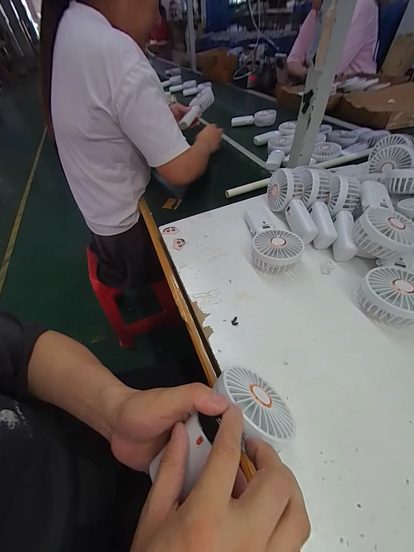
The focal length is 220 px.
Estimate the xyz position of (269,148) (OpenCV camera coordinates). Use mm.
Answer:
(208, -438, 787)

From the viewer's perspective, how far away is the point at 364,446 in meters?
0.258

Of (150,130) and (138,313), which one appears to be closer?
(150,130)

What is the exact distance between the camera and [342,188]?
441 millimetres

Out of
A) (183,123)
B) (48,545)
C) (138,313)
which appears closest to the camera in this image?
(48,545)

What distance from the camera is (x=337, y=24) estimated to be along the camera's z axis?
1.300 feet

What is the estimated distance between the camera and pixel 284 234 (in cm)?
42.5

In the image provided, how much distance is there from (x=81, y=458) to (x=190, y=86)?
2.122 meters

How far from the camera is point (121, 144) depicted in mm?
553

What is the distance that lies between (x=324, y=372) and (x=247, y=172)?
649 mm

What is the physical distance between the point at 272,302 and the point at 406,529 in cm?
25.9

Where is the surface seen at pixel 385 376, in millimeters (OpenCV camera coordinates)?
(227, 131, 306)

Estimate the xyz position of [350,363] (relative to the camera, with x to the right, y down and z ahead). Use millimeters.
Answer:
(190, 119, 316)

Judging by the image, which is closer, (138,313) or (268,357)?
(268,357)

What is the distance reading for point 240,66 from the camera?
1.568 metres

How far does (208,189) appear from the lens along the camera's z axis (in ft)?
2.450

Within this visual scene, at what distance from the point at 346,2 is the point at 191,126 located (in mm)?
510

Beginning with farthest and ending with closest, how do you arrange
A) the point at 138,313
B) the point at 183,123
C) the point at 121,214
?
the point at 138,313
the point at 183,123
the point at 121,214

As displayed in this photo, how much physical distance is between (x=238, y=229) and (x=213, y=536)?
1.499 ft

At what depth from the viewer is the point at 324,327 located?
349mm

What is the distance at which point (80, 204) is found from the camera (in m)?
0.644

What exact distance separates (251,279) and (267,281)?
2.7 centimetres
